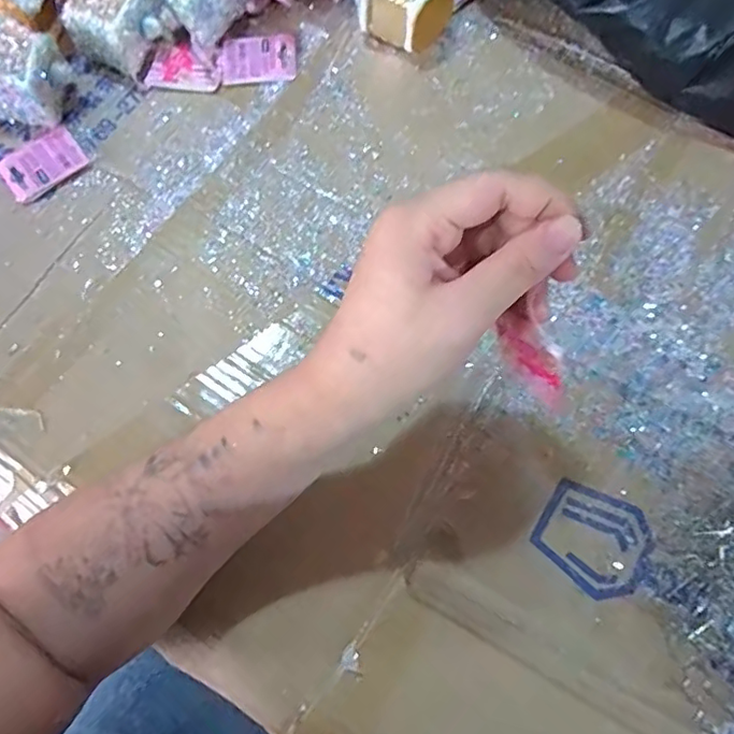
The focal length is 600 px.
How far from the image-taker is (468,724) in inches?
12.88

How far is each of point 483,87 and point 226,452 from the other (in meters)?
0.362

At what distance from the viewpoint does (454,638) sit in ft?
1.117

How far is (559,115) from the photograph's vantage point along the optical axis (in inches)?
18.29

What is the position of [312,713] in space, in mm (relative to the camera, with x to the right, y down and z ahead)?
(-30, 185, 328)

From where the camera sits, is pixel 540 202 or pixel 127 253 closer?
pixel 540 202

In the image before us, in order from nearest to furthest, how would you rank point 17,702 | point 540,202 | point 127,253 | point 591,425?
point 540,202 < point 17,702 < point 591,425 < point 127,253

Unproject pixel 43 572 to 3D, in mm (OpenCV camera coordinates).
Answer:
(-154, 98, 283)

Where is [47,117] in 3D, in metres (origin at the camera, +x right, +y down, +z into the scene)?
(-0.246, -0.192, 0.445)

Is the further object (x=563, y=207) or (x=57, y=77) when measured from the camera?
(x=57, y=77)

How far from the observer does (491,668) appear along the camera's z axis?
13.21 inches

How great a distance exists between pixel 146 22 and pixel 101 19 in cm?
3.4

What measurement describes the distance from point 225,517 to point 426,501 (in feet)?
0.419

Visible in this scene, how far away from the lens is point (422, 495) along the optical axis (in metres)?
0.363

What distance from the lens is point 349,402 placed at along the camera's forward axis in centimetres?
25.7

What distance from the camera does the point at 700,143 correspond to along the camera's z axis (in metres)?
0.454

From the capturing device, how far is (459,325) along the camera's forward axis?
24.0cm

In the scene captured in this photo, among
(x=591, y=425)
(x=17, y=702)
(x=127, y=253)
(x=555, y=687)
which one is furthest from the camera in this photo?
(x=127, y=253)

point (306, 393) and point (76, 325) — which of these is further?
point (76, 325)

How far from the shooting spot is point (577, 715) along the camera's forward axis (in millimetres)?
327

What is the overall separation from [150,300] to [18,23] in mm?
261

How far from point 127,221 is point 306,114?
6.29 inches

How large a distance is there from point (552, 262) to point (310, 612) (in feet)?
0.755
